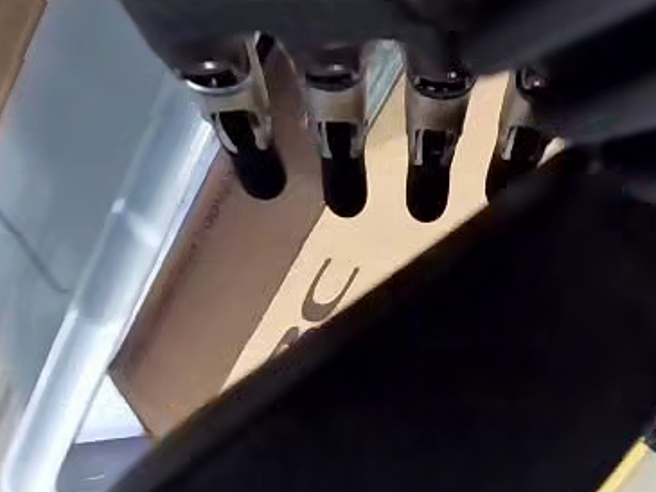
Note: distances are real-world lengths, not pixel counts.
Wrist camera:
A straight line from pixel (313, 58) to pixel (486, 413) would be 8.0 cm long.
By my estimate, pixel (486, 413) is 9.2 cm from the camera.
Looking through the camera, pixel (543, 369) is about 9.7 cm away.
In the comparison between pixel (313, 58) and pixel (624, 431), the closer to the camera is pixel (624, 431).
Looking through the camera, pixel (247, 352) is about 37.9 cm away.
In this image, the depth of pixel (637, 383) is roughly 9.6 cm.
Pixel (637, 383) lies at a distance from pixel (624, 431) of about 1.0 cm.
